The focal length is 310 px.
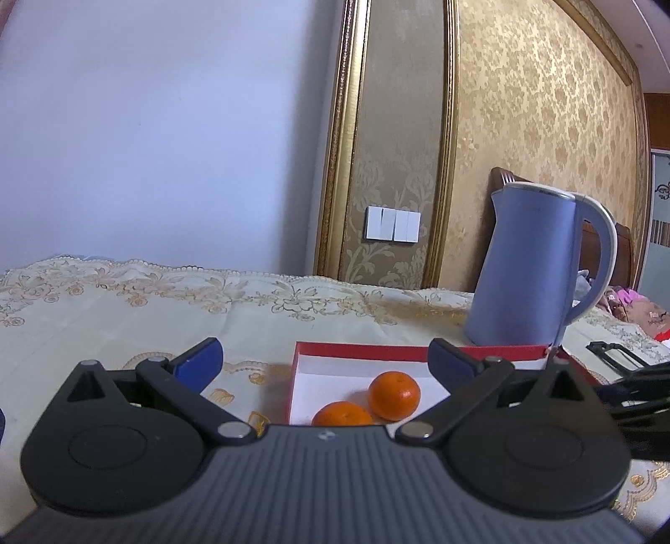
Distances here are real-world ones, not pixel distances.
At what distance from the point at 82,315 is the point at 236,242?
56.6 centimetres

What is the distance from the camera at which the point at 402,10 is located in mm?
722

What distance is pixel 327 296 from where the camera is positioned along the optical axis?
20.66 inches

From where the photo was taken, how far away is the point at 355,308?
1.615 feet

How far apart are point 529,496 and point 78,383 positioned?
0.376 ft

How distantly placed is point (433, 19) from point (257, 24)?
22.48 inches

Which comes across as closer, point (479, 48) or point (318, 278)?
point (318, 278)

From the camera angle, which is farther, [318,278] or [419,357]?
[318,278]

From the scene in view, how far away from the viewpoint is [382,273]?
0.92 metres

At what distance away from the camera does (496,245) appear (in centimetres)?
38.4

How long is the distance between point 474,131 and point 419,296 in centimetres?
74.6

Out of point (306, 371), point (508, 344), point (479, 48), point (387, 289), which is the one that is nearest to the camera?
point (306, 371)

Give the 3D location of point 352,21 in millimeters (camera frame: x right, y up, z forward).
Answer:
(75, 688, 682)

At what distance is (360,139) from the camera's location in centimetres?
80.4

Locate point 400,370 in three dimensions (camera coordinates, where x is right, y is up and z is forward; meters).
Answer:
(0.076, -0.108, 0.299)

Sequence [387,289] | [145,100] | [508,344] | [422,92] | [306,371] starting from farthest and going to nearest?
[422,92]
[145,100]
[387,289]
[508,344]
[306,371]

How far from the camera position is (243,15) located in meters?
0.69

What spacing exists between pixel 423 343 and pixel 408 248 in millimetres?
566

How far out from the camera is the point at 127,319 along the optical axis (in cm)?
33.9

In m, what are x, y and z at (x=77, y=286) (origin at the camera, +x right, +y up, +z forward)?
(-0.408, -0.035, 0.392)

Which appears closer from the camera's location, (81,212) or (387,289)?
(387,289)

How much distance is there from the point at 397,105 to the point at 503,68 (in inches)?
24.76

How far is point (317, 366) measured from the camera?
296 millimetres
